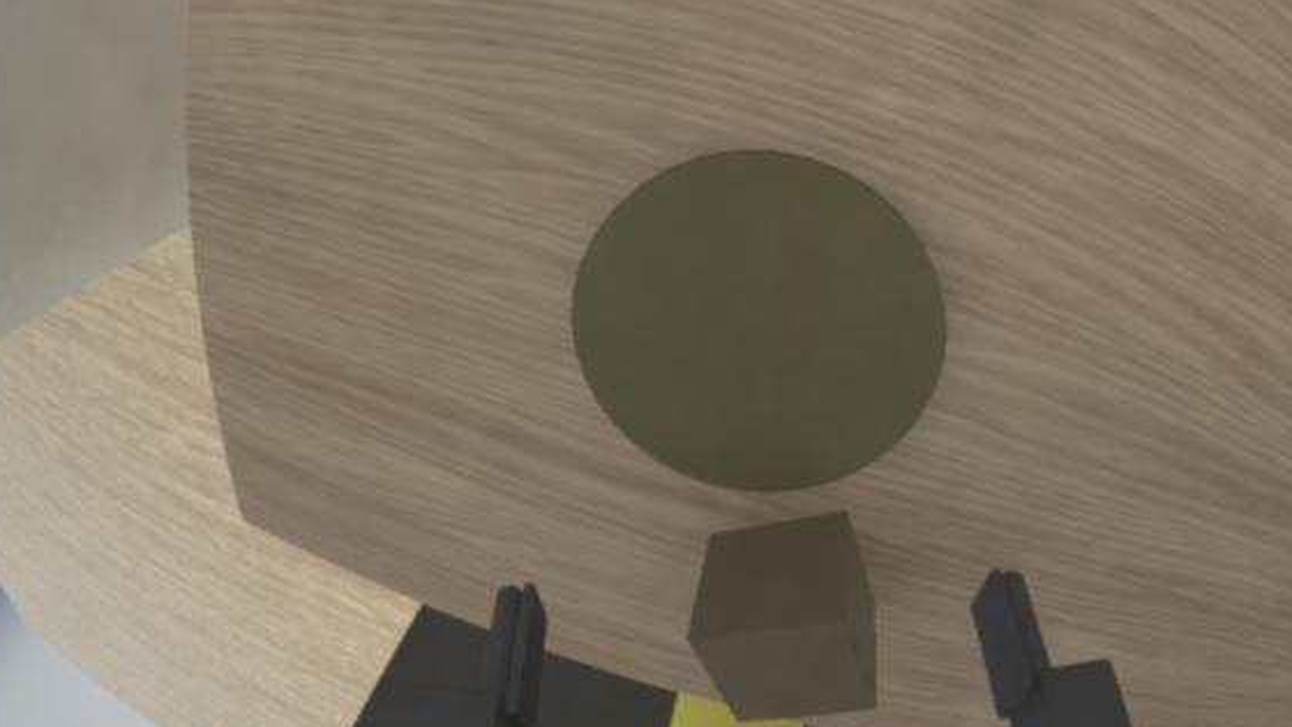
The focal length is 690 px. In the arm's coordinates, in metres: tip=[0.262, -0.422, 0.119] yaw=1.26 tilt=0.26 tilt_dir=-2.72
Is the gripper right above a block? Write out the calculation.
Block: pixel (787, 619)
Where the gripper would land: (790, 402)
Gap right in the image ≈ 0.005 m
Gap up in the image ≈ -0.046 m
Image right, in the arm's axes = (cos(yaw), sin(yaw)) = (cos(1.26), sin(1.26)) = (0.306, 0.952)
Image up, in the arm's axes = (-sin(yaw), cos(yaw)) = (-0.952, 0.306)
Move = gap right × image right + gap up × image up = 0.005 × (0.306, 0.952) + (-0.046) × (-0.952, 0.306) = (0.045, -0.009) m
Target = tip + move = (0.262, -0.422) + (0.045, -0.009) = (0.307, -0.431) m
Length of the move = √(0.045² + (-0.009)²) = 0.046 m
Lined up (within 0.02 m)? 0.046 ≥ 0.02, so no
